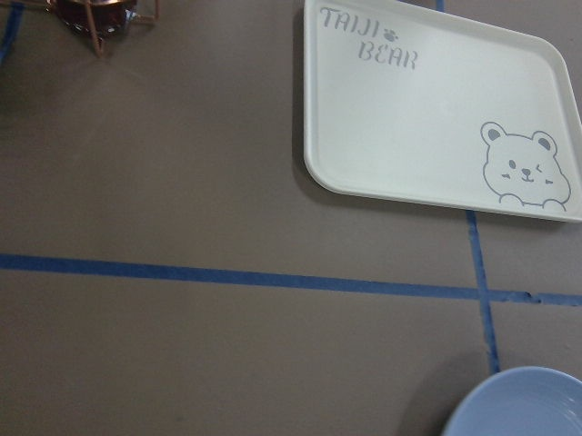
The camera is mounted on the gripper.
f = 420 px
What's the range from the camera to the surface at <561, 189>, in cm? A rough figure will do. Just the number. 43
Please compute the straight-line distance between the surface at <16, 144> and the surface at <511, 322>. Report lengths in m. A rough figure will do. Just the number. 0.42
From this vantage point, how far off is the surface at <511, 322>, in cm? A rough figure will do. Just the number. 36
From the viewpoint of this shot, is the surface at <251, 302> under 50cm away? yep
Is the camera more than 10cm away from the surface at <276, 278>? yep
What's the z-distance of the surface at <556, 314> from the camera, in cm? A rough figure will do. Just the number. 38
